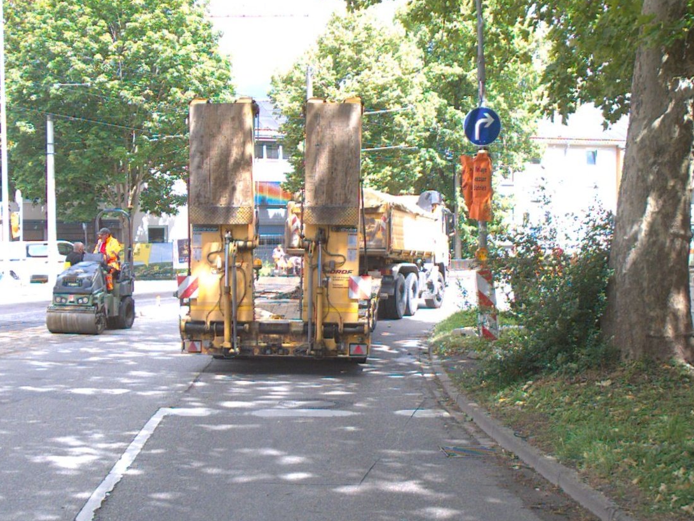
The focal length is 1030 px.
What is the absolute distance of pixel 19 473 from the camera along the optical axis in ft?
23.7

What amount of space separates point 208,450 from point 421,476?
194 cm

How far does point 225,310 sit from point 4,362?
151 inches

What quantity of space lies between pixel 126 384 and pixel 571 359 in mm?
5370

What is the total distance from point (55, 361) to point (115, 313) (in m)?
5.49

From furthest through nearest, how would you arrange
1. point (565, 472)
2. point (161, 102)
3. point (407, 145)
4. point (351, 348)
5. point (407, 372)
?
point (407, 145)
point (161, 102)
point (407, 372)
point (351, 348)
point (565, 472)

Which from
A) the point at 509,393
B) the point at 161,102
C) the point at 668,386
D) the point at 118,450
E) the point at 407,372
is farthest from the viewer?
the point at 161,102

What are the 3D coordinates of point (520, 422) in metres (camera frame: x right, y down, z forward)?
(1.50, 1.33, 9.01)

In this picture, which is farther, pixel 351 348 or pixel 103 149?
pixel 103 149

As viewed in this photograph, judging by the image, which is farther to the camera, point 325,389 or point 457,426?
point 325,389

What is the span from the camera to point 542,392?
987cm

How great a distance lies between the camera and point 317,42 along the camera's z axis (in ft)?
182

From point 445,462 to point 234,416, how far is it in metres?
2.79

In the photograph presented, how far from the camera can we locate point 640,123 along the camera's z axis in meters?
10.5

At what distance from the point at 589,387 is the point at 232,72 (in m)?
37.2

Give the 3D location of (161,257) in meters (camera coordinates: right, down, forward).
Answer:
(-9.65, -0.11, 52.78)

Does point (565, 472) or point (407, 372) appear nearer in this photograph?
point (565, 472)

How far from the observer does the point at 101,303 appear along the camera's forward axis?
19179 millimetres

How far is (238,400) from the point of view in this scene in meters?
11.2

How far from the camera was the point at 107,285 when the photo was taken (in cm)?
2000

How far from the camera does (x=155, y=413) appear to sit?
10160 mm

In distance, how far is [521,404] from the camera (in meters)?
9.74

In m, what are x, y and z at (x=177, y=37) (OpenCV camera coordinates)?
(-7.02, -8.79, 42.13)
